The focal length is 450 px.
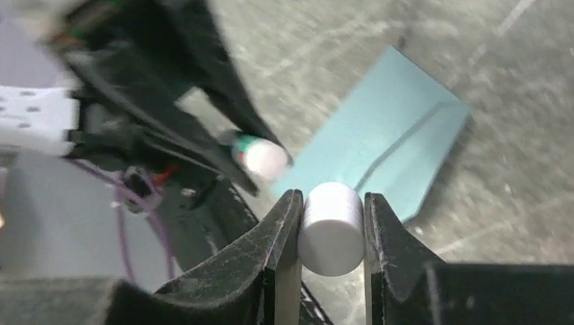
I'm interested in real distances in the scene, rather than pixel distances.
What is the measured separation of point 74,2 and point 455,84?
365mm

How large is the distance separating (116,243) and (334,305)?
345mm

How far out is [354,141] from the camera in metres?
0.497

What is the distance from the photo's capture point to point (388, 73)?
0.491 meters

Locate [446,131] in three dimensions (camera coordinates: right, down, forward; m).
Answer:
(0.162, -0.031, 0.440)

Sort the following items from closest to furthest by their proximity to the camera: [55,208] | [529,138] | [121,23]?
[121,23], [529,138], [55,208]

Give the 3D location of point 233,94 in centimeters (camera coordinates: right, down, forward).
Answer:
(-2.8, -3.7, 25.2)

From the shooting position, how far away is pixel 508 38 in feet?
1.394

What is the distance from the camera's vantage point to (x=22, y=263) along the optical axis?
2.554 feet

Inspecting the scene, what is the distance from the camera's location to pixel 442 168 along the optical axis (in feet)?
1.441

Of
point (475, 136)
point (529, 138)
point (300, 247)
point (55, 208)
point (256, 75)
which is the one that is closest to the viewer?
point (300, 247)

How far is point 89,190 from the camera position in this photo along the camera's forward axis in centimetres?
72.6

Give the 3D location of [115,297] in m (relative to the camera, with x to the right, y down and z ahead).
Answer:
(-0.014, 0.011, 0.042)

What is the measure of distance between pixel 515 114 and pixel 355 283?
0.236 meters

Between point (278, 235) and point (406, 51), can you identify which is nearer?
point (278, 235)

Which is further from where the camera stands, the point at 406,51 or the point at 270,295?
the point at 406,51

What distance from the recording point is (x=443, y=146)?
0.439 metres

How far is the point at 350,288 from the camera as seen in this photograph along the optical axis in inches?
18.60

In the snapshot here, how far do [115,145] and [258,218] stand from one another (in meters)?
0.178

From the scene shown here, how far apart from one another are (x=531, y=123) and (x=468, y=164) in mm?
71

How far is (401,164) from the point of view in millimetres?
461

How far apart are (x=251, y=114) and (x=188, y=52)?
4.8 centimetres

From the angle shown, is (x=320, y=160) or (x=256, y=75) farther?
(x=256, y=75)
